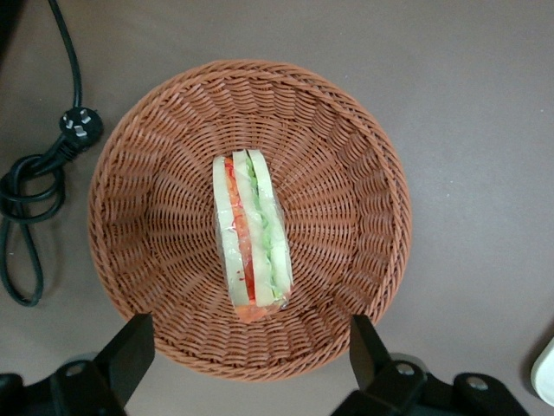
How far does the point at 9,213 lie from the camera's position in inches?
13.43

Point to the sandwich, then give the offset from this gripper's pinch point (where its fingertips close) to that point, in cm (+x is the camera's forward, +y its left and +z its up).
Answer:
[252,239], offset (8.8, 0.8, 3.2)

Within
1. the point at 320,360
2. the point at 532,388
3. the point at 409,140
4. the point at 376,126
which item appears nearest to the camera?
the point at 376,126

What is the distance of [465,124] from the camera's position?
0.335m

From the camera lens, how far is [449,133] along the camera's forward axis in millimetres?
337

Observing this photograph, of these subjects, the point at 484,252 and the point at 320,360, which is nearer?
the point at 320,360

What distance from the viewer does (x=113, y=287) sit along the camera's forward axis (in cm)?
30.9

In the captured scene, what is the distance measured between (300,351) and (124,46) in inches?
13.77

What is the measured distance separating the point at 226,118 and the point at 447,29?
232mm

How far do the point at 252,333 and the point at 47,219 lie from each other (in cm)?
25.5

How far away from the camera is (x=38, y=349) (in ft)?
1.263

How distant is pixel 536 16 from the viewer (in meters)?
0.321

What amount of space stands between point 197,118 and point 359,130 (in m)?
0.153

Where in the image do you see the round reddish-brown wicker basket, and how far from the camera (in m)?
(346, 156), 0.319 m

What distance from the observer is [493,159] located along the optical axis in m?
0.339

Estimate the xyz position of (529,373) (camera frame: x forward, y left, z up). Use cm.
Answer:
(36.7, -27.4, -17.6)

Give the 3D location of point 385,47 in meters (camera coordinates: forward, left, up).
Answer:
(0.329, -0.105, 0.163)

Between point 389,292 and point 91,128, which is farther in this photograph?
point 91,128

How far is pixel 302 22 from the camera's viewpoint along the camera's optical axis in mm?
329
